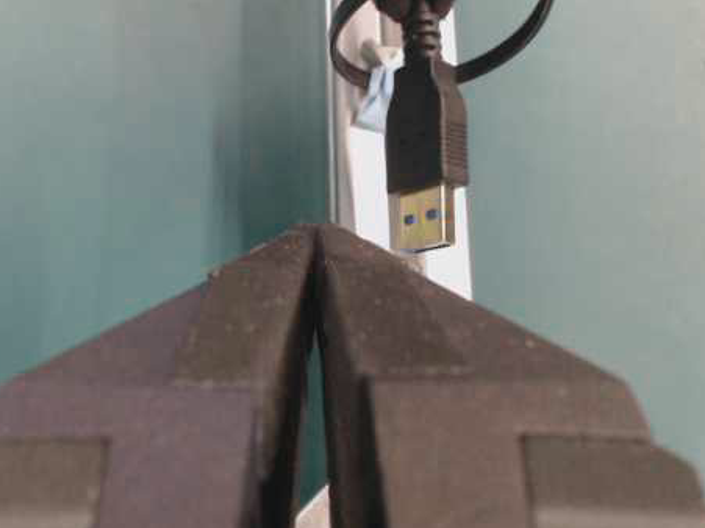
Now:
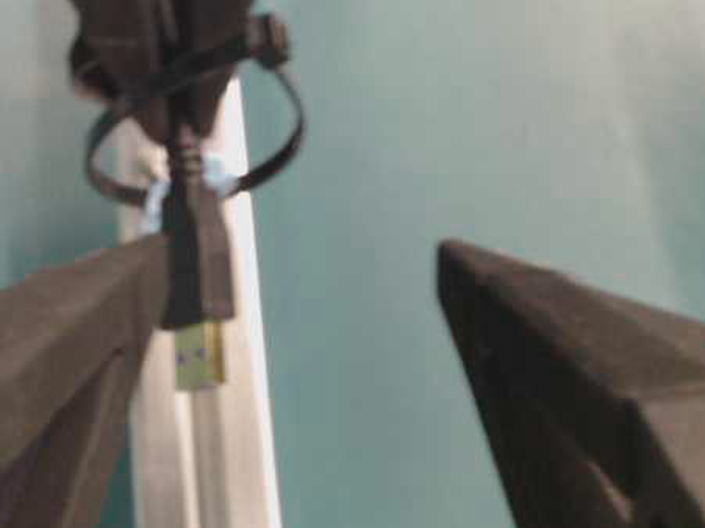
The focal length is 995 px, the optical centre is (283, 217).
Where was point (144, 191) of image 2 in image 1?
[368, 72]
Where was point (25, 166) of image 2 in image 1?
[228, 52]
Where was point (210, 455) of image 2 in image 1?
hidden
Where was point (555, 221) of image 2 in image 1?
out of view
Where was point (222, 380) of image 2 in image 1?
[451, 240]
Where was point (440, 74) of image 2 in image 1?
[627, 3]
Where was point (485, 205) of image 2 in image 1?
[666, 131]
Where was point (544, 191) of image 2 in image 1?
out of view
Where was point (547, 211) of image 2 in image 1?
out of view
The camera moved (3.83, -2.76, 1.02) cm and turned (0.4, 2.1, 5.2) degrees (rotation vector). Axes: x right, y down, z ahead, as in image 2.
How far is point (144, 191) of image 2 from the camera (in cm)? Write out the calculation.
In image 1: (368, 72)
Lens distortion: small
With the camera's turn undone = (368, 72) rotated by (-0.4, -2.1, -5.2) degrees = (318, 74)
Disparity in x = 318 - 144 = 174 px
Pixels from centre = 318 - 283 = 35 px
Depth = (focal length * move right - pixels from centre * move ahead) / disparity = (995 * 3.83 - 35 * 1.02) / 174 = (3810.85 - 35.7) / 174 = 3775.15 / 174 = 21.7 cm
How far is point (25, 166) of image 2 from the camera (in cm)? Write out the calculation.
In image 1: (228, 52)
Lens distortion: small
With the camera's turn undone = (228, 52) rotated by (-0.4, -2.1, -5.2) degrees = (177, 66)
Disparity in x = 177 - 25 = 152 px
Pixels from centre = 177 - 283 = -106 px
Depth = (focal length * move right - pixels from centre * move ahead) / disparity = (995 * 3.83 - (-106) * 1.02) / 152 = (3810.85 - (-108.12)) / 152 = 3918.97 / 152 = 25.8 cm
